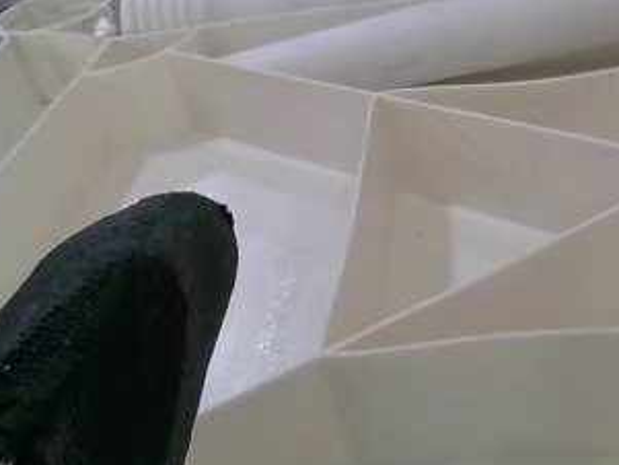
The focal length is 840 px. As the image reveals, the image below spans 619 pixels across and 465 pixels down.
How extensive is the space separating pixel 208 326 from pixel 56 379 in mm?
29

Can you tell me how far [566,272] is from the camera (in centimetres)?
18.2

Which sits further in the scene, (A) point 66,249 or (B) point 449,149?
(B) point 449,149

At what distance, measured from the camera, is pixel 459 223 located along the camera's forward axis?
234mm

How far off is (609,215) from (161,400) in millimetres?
128

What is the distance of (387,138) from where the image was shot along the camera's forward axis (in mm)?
248

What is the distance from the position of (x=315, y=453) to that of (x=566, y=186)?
0.319 ft

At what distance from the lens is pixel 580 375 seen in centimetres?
16.3

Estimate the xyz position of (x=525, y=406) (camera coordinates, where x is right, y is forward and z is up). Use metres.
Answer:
(0.042, 0.166, -0.034)

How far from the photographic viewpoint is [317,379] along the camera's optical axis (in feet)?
0.558

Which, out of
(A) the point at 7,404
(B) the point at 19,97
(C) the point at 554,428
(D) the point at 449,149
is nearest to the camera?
(A) the point at 7,404

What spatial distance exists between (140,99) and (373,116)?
0.113m

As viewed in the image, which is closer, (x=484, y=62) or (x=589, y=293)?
(x=589, y=293)

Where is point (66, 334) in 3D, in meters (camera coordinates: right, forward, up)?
(-0.019, 0.074, -0.008)

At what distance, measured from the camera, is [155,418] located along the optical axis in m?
0.085

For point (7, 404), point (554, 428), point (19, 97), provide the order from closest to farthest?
point (7, 404) → point (554, 428) → point (19, 97)

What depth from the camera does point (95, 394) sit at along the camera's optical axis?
0.243 ft

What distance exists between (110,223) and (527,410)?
0.345 ft

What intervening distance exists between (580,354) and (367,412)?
0.043m

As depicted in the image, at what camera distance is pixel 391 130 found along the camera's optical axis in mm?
248

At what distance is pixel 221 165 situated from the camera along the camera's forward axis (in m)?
0.309

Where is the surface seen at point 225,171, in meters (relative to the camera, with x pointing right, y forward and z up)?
(-0.029, 0.305, 0.022)

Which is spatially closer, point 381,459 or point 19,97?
point 381,459
